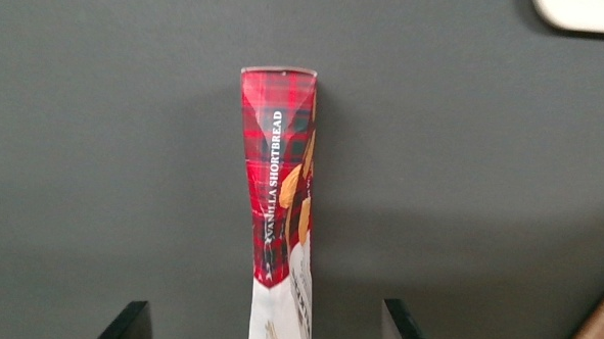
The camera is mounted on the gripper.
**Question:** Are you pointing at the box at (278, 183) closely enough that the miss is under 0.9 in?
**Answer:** No

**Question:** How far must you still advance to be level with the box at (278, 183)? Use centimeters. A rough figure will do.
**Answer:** About 5 cm

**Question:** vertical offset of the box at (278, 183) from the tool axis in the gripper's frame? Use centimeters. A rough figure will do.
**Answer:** Up by 4 cm

